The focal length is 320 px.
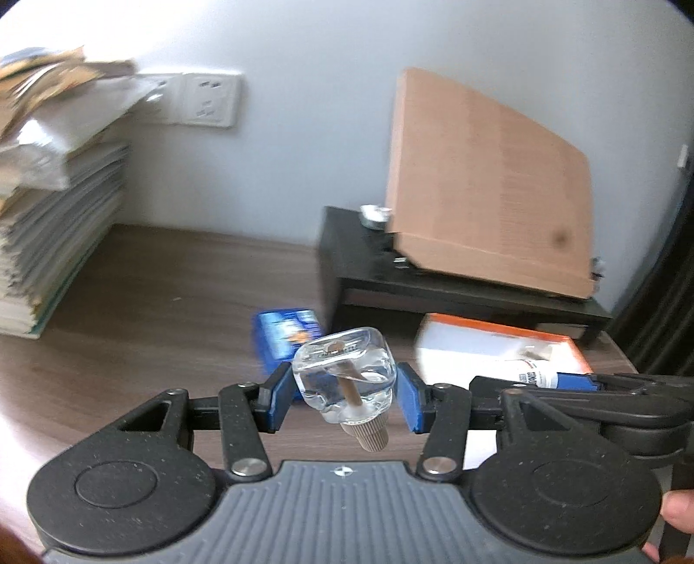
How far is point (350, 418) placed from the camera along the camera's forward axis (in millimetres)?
141

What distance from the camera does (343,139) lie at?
423 mm

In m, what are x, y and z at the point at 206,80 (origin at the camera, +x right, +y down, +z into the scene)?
(-0.190, -0.295, 0.338)

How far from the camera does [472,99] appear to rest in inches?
14.23

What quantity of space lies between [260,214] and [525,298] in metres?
0.396

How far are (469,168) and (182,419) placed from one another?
400mm

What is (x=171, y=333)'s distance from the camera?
0.284 m

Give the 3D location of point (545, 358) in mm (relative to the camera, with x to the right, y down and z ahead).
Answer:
(246, 77, 338)

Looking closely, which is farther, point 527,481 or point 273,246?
point 273,246

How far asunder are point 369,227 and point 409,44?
11.07 inches

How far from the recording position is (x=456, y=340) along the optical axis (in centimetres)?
35.3

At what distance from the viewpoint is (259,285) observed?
38.3cm

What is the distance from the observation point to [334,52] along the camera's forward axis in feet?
1.144

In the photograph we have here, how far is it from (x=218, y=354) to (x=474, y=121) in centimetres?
41.8

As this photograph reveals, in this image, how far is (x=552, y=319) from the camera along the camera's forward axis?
1.377 feet

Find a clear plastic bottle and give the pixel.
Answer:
(345, 375)

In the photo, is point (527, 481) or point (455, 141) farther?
point (455, 141)

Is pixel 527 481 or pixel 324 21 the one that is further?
pixel 324 21
